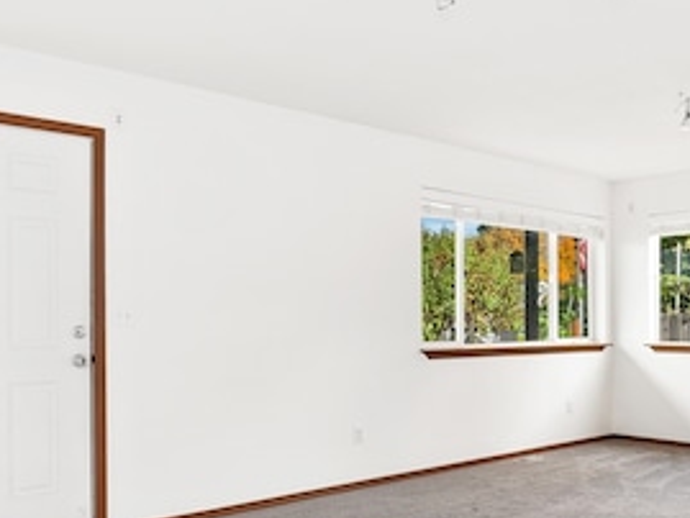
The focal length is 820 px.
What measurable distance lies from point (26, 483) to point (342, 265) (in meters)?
2.34

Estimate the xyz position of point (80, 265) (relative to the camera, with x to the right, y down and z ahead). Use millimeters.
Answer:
(-1344, 46, 4369)

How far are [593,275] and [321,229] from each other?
3224 mm

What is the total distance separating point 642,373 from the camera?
285 inches

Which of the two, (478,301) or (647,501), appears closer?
(647,501)

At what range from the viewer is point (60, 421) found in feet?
14.0

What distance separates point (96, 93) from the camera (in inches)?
177

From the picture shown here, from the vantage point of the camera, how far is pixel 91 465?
4325mm

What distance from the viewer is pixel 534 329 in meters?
6.94

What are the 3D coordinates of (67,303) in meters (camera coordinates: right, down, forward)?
(-1.40, 0.24, 4.31)

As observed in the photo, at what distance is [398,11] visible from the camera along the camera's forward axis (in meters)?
3.59

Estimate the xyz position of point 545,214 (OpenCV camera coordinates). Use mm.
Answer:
(1714, -372, 6937)

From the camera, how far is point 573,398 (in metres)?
7.07

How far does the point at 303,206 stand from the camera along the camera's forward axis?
5.32 meters

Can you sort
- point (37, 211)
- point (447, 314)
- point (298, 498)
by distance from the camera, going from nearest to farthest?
point (37, 211) → point (298, 498) → point (447, 314)

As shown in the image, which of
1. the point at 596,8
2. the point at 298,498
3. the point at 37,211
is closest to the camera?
the point at 596,8

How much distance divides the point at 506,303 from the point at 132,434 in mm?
3409

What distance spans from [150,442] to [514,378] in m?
3.17

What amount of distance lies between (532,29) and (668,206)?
13.2 ft

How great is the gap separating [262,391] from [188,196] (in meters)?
1.24

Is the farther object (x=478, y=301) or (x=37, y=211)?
(x=478, y=301)

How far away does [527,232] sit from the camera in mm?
6952

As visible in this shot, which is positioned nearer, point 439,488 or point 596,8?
point 596,8
